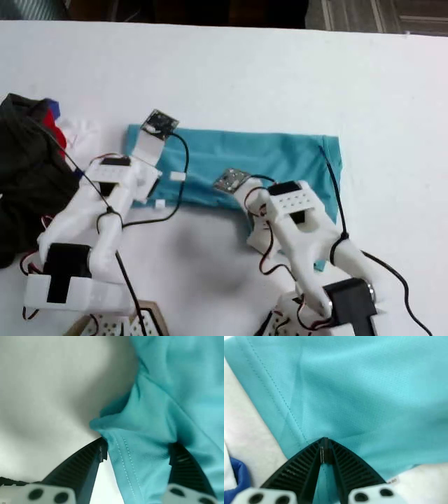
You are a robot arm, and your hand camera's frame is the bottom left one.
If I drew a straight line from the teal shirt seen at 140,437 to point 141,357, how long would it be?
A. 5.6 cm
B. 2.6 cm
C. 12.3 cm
A.
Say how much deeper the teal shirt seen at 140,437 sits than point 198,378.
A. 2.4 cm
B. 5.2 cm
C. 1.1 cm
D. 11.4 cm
A.
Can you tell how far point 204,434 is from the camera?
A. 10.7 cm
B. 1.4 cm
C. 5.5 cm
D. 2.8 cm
A.
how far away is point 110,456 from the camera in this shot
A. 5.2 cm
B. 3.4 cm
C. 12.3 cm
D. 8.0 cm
C.
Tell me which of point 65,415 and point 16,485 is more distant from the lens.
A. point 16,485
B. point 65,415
A.
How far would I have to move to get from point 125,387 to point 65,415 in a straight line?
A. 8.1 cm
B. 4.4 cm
B.
